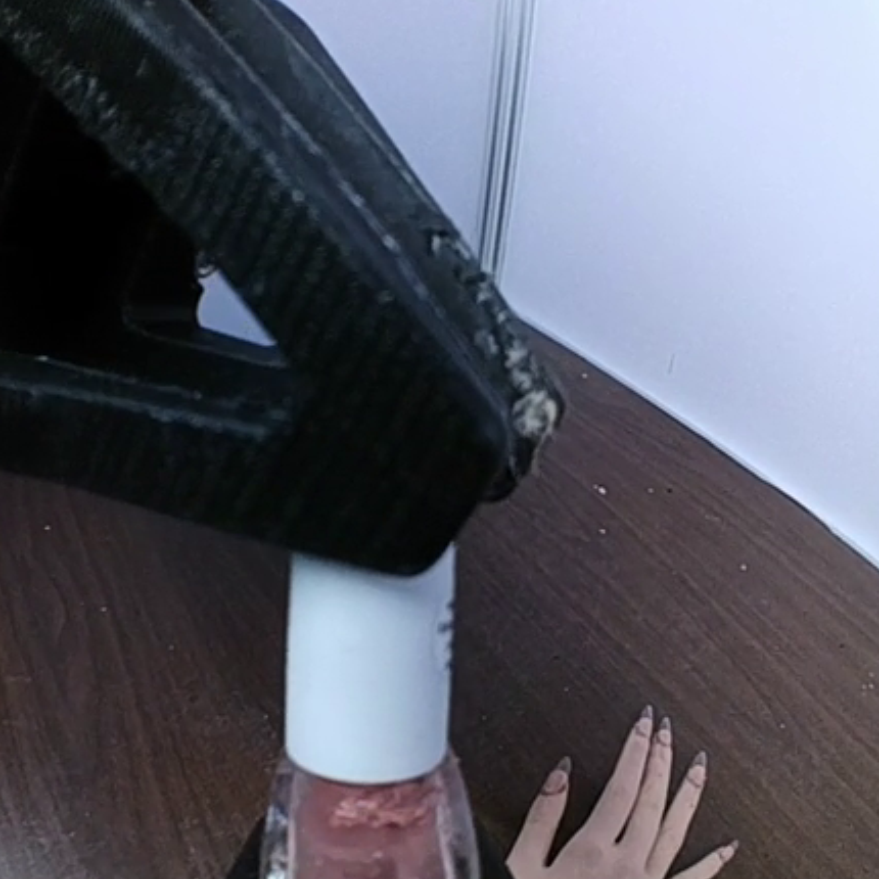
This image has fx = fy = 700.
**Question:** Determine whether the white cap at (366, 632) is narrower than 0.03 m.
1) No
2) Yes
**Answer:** 2)

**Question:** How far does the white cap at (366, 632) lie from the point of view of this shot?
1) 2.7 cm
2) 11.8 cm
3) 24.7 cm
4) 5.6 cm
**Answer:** 4)

